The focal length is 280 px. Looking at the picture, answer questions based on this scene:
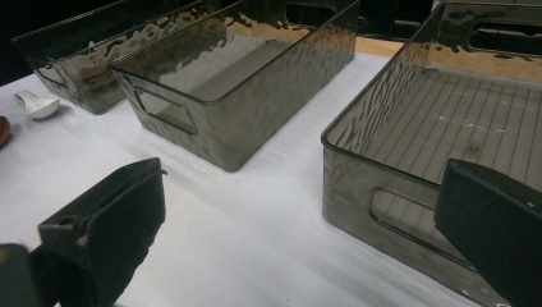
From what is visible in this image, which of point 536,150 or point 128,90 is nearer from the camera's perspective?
point 536,150

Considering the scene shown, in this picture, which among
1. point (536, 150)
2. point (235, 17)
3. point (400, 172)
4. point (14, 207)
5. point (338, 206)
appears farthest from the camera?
point (235, 17)

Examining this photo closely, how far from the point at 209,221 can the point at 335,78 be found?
0.770ft

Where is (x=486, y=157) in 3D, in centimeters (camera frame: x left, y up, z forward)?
(-17.8, -0.4, 22.8)

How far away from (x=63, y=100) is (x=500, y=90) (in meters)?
0.543

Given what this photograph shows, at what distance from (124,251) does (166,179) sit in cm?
19.8

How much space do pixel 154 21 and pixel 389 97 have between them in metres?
0.311

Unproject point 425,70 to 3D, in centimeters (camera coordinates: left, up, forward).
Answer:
(-18.4, 9.8, 32.9)

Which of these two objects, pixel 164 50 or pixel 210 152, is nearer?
pixel 210 152

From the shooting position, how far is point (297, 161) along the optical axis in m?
0.253

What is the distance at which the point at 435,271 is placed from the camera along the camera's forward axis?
158 millimetres

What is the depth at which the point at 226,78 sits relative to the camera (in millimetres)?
376

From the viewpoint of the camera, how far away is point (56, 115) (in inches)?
14.22

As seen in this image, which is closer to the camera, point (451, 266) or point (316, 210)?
point (451, 266)

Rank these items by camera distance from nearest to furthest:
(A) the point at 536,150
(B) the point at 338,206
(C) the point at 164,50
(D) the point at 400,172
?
(D) the point at 400,172, (B) the point at 338,206, (A) the point at 536,150, (C) the point at 164,50

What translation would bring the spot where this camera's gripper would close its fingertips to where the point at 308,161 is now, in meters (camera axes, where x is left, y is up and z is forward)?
(-0.025, -0.001, 0.139)

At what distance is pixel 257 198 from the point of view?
0.227 meters

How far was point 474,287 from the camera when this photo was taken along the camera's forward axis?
14.5 centimetres

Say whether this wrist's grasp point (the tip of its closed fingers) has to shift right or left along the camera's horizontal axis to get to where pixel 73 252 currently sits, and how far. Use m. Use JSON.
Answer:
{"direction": "left", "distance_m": 0.047}

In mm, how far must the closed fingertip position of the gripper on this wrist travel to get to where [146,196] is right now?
57

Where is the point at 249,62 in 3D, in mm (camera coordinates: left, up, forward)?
(30, 132, 402)

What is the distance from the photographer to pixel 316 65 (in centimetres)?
30.1

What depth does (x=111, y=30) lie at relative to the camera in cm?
46.6

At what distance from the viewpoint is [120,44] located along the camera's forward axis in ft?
1.116

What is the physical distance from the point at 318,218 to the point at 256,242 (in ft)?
0.163

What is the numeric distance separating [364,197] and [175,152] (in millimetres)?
195

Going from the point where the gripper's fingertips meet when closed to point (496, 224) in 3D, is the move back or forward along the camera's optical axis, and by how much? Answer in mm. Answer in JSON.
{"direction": "back", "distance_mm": 46}
